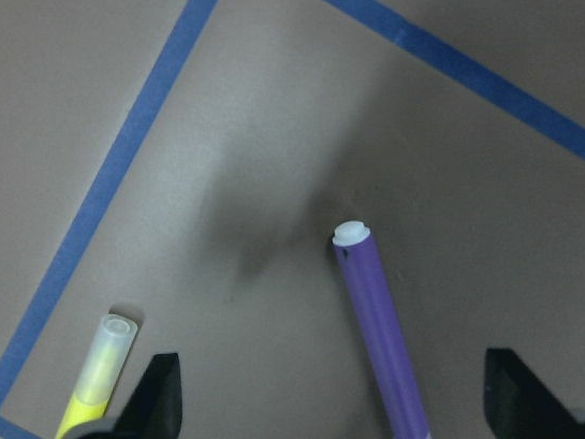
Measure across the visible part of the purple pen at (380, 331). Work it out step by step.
Physical size: about 1.5 cm
Opposite edges: (364, 337), (399, 326)
Apparent size = sqrt((399 - 364)^2 + (337 - 326)^2) = 37 px
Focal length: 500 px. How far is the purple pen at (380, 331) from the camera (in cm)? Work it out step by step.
Distance from the camera = focal length * physical size / apparent size = 500 * 1.5 / 37 = 20.3 cm
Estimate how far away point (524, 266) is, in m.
0.205
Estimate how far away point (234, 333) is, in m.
0.214
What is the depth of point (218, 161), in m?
0.200
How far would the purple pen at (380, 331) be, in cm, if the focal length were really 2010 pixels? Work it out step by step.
Distance from the camera = focal length * physical size / apparent size = 2010 * 1.5 / 37 = 81.5 cm
